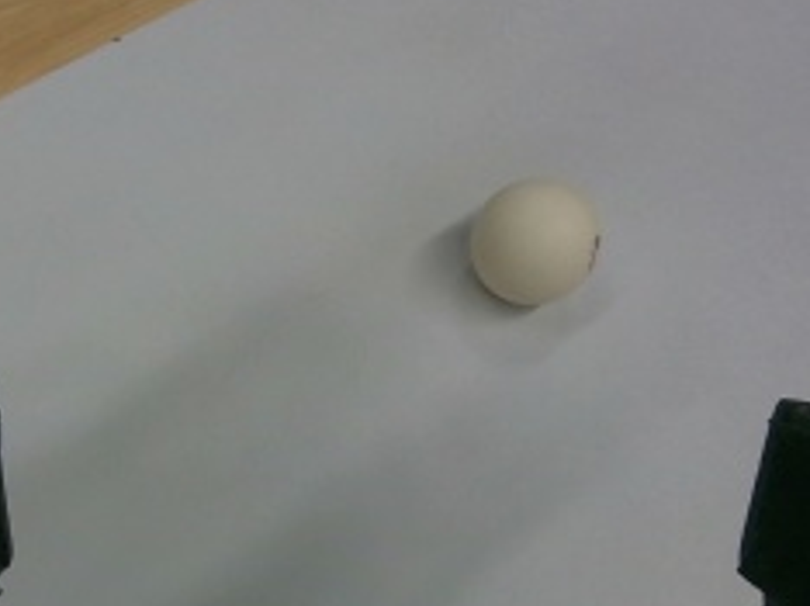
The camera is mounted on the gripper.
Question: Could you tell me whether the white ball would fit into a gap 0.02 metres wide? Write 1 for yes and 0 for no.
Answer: 0

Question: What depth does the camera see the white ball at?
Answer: Maybe 0.227 metres.

